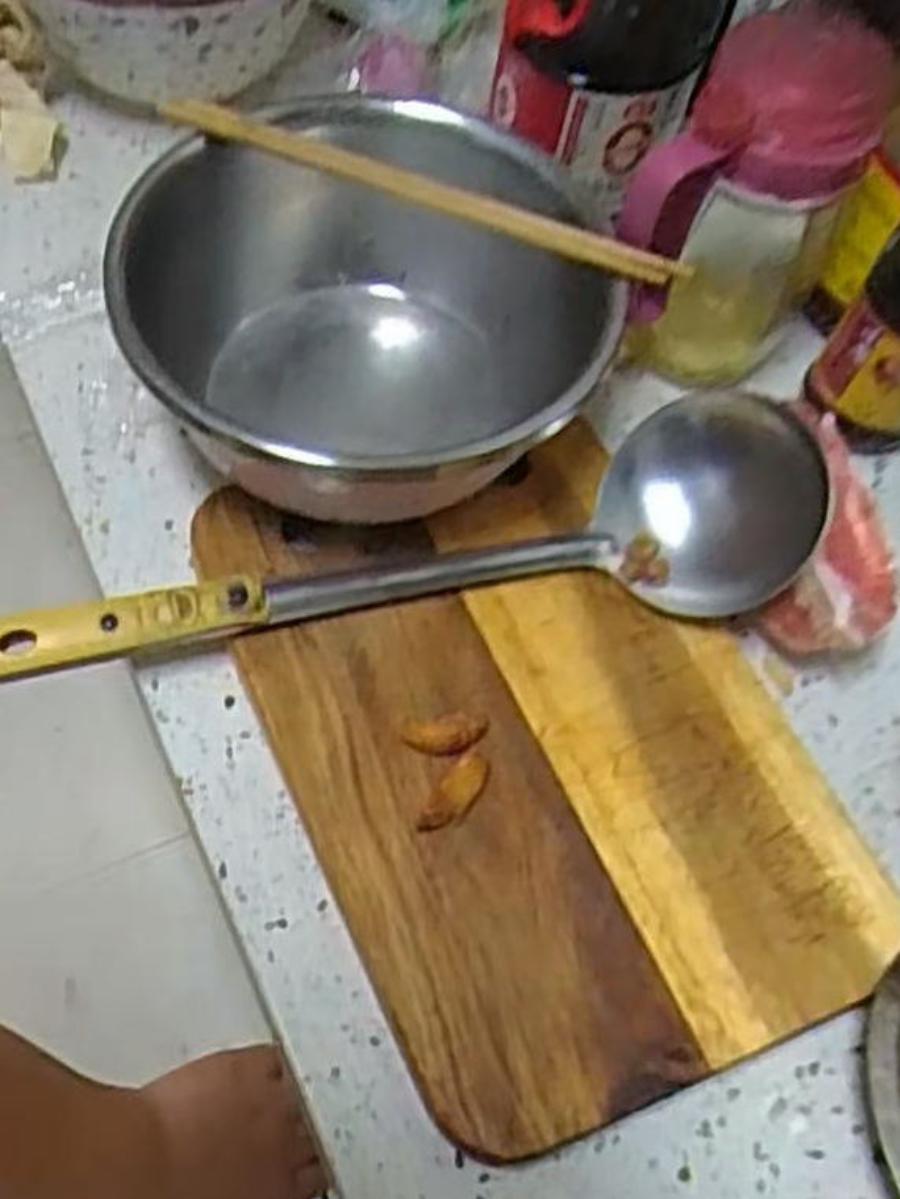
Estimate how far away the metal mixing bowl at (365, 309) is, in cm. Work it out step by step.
Edge pixels: (103, 300), (627, 300)
True span ≈ 23.0 cm
Span in the image = 627 - 103 = 524 px
Focal length ≈ 1150 px
Depth = focal length * true span / span in the image = 1150 * 23.0 / 524 = 50.5 cm
